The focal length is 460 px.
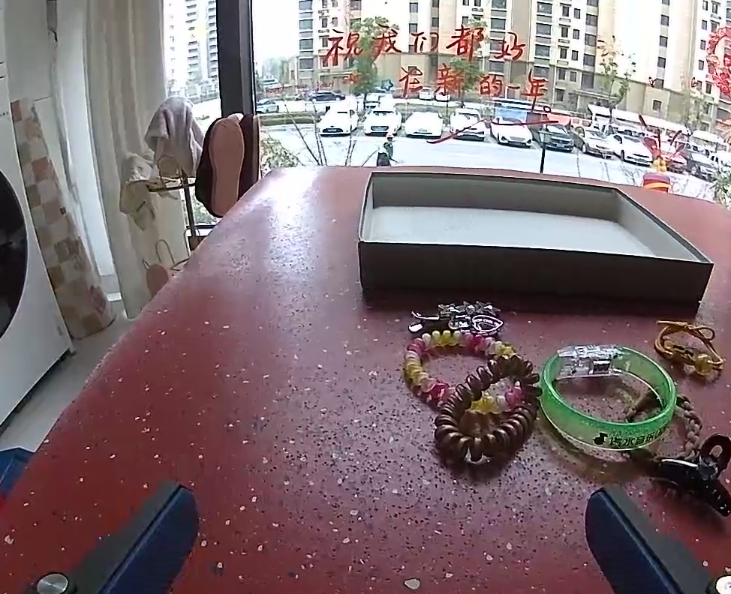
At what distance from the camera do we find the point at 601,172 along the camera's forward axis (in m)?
1.255

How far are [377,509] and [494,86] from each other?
1290 mm

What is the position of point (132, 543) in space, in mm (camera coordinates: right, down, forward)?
(-49, 49, 76)

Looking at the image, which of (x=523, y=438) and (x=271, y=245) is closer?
(x=523, y=438)

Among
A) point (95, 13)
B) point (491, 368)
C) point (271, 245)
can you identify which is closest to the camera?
point (491, 368)

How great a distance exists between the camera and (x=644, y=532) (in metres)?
0.076

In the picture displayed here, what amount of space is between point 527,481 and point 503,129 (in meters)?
1.263

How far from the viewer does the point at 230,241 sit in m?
0.428

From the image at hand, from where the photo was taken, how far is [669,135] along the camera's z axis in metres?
1.148

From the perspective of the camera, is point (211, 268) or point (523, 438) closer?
point (523, 438)

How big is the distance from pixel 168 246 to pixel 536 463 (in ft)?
4.134

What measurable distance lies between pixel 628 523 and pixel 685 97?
1515 millimetres

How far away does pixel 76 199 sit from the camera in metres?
1.358

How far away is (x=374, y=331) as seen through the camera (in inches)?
11.21

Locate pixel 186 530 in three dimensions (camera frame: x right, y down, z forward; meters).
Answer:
(-0.045, 0.056, 0.097)

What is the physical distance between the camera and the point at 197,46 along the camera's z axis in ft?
4.021

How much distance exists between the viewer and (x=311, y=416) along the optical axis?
0.219m

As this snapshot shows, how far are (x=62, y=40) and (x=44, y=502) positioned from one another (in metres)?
1.599

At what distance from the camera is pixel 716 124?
1.087 metres

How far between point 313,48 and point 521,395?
129.5 centimetres

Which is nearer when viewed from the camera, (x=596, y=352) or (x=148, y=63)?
(x=596, y=352)

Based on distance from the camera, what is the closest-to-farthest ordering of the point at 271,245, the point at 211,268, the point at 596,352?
the point at 596,352
the point at 211,268
the point at 271,245

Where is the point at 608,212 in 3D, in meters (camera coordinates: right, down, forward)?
(0.278, -0.105, 0.479)
